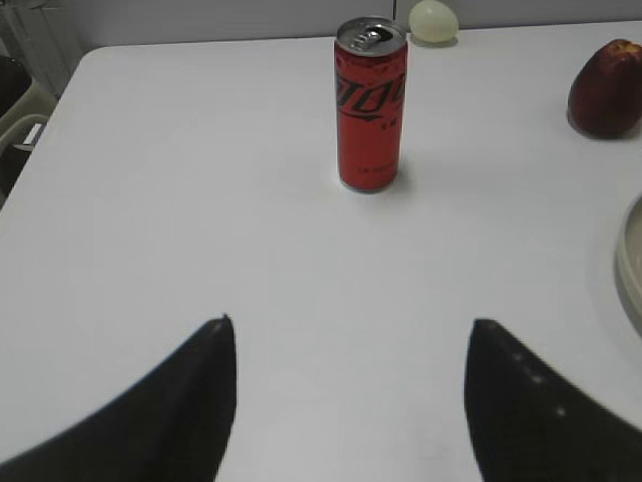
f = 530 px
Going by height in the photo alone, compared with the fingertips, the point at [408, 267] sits higher.
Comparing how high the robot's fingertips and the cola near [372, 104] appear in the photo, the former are lower.
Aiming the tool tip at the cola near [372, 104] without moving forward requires 2.0 centimetres to the right and 1.2 centimetres up.
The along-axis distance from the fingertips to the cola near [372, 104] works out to 30.2 centimetres.
